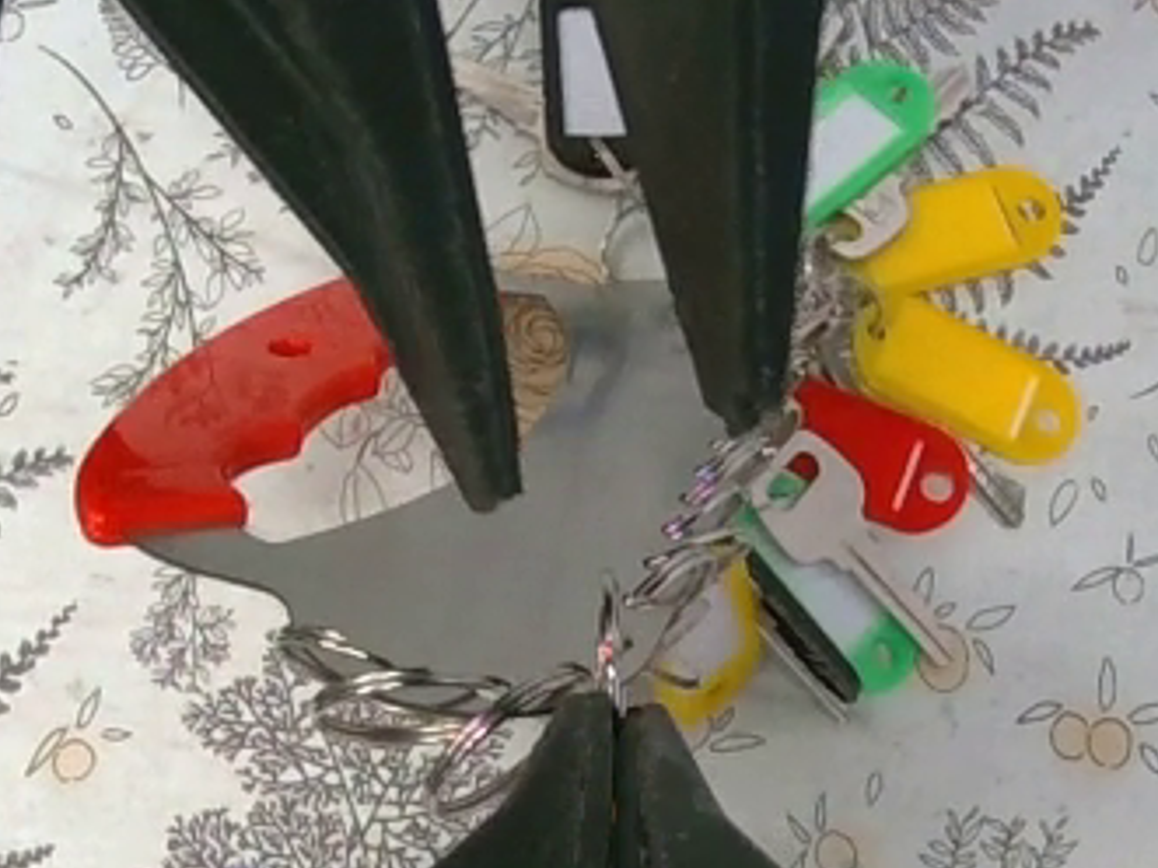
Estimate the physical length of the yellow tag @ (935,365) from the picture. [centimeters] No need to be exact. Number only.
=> 5
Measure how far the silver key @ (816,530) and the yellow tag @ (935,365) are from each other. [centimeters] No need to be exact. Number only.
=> 5
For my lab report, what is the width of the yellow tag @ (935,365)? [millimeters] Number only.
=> 20
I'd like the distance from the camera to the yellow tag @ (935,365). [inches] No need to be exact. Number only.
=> 11
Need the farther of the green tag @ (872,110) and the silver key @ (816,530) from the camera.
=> green tag
